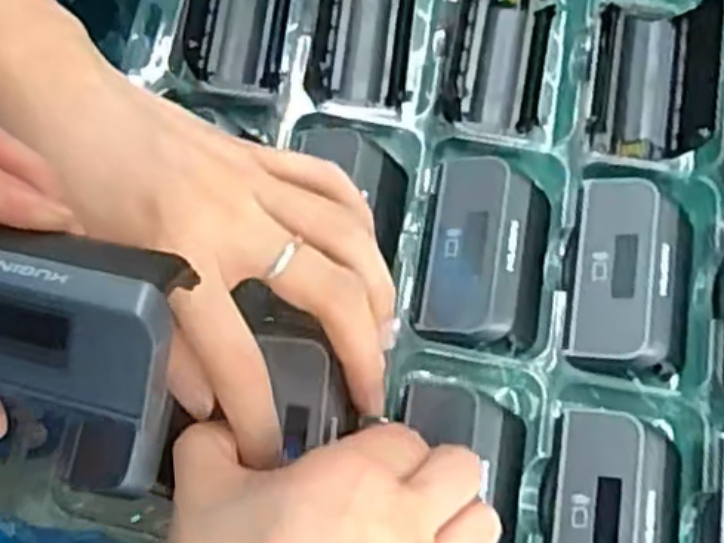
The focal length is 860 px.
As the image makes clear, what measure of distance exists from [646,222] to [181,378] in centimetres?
18.9

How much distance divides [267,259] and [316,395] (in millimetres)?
55

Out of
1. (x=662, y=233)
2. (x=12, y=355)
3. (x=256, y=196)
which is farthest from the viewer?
(x=662, y=233)

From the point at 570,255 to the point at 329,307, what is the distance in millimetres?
119

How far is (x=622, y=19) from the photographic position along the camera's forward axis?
40.6 centimetres

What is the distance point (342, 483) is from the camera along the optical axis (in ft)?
0.81

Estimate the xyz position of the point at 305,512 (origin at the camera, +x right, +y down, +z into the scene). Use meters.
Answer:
(-0.016, 0.067, 0.237)

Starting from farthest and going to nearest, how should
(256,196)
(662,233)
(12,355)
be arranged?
(662,233)
(256,196)
(12,355)

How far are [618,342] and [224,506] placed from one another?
17.1cm

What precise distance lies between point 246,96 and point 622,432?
0.20m

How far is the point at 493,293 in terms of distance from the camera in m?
0.34

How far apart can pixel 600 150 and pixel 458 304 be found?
0.324ft

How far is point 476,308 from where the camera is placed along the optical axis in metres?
0.34

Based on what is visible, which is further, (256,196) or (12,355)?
(256,196)

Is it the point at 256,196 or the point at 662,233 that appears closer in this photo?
the point at 256,196

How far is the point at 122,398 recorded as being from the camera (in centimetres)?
20.1

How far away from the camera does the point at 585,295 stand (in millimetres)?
353

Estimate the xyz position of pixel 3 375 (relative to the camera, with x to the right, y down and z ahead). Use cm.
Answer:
(-9.0, 2.6, 20.5)

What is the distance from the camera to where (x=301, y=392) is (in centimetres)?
30.4

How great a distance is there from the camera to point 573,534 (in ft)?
1.04

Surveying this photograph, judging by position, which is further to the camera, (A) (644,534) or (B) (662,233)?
(B) (662,233)

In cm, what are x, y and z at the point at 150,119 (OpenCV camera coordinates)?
(-7.4, -5.4, 29.8)

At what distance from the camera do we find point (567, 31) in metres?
0.40
